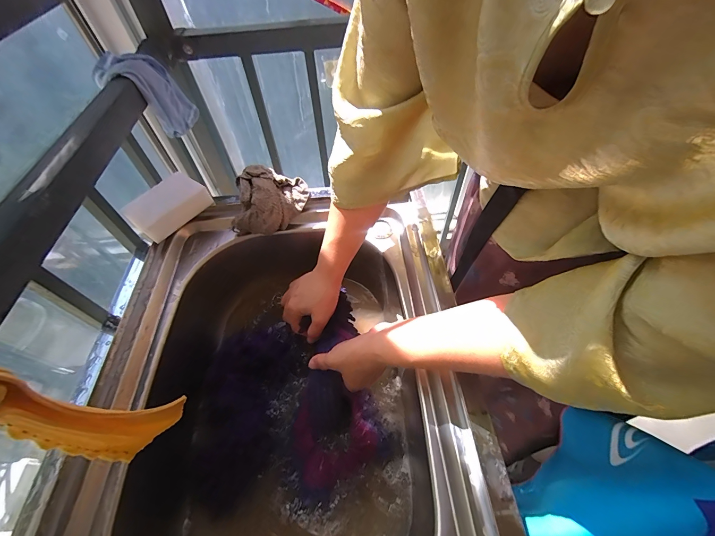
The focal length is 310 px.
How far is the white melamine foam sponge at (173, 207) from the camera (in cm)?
46.3
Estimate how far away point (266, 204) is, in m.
0.449
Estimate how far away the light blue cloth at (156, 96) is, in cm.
53.5
